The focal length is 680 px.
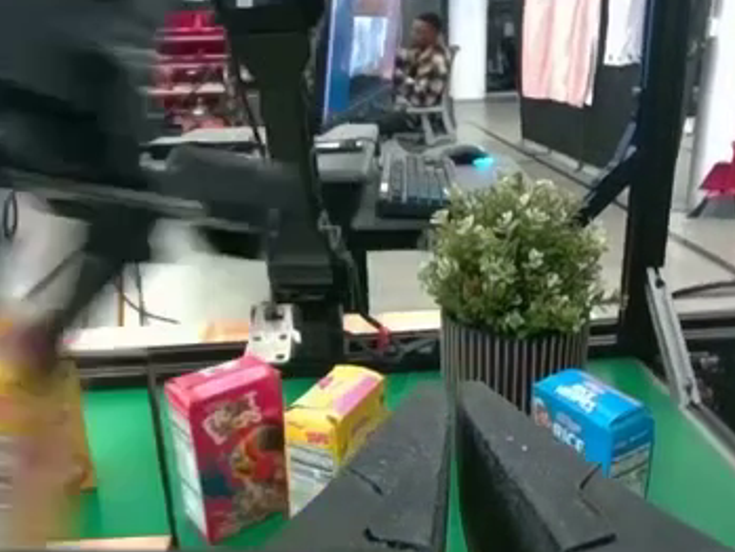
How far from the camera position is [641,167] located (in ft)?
2.305

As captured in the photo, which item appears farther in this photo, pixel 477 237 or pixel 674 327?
pixel 674 327

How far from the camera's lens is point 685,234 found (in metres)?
3.912

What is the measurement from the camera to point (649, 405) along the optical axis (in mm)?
671

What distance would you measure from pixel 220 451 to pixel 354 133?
1.129 metres

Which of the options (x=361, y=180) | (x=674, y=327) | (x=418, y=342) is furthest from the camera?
(x=361, y=180)

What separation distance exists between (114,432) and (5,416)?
0.425 metres

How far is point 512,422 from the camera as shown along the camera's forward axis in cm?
8.8

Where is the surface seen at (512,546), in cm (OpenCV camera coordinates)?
(1.6, 2.9, 7.2)

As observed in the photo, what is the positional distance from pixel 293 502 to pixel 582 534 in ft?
1.447

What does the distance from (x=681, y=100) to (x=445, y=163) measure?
0.797m

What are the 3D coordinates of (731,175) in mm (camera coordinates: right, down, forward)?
(2197, -604, 4036)

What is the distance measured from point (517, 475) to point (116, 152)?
0.239 m

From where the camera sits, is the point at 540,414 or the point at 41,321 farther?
the point at 540,414

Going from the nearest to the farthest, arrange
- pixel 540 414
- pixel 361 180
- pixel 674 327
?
pixel 540 414
pixel 674 327
pixel 361 180

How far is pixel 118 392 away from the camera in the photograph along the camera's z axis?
0.728 meters

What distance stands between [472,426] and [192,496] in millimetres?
463

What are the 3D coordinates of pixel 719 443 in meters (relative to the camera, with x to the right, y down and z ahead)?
(0.317, 0.151, 0.599)

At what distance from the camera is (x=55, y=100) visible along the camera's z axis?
23.7 cm

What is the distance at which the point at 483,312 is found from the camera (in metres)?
0.561

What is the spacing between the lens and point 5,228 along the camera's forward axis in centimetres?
26.3

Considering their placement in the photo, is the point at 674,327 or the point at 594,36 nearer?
the point at 674,327

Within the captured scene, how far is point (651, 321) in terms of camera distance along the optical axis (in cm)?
73.5
